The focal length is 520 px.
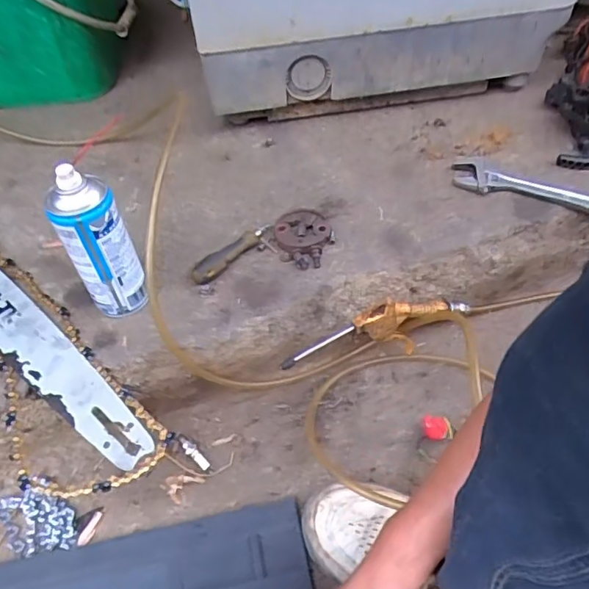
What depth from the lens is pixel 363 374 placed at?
2.252 ft

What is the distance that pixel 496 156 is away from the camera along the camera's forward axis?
0.769 metres

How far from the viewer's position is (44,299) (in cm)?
64.3

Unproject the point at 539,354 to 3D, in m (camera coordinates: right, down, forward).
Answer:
(0.091, 0.022, 0.195)

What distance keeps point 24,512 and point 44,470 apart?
0.048 meters

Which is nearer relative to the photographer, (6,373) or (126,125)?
(6,373)

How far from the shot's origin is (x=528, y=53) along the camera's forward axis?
32.21 inches

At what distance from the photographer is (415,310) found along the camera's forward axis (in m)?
0.623

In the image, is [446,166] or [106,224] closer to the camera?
[106,224]

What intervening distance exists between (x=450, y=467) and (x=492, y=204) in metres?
0.432

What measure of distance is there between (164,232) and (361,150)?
0.320m

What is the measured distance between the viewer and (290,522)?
56.9 cm

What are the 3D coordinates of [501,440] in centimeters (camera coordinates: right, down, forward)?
(8.7, 6.1, 21.9)

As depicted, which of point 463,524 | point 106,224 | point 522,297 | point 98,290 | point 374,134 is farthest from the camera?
point 374,134

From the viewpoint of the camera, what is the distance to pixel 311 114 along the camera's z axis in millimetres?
866

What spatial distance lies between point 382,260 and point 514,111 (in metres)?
0.411

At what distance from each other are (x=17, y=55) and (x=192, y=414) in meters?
0.685

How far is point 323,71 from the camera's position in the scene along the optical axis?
2.621 feet

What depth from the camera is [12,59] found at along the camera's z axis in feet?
2.897

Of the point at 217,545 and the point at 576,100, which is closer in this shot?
the point at 217,545

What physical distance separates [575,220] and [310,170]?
372 millimetres

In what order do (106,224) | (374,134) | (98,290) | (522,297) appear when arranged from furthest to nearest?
(374,134)
(522,297)
(98,290)
(106,224)

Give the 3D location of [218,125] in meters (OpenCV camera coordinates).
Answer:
(-0.126, -0.280, 0.863)
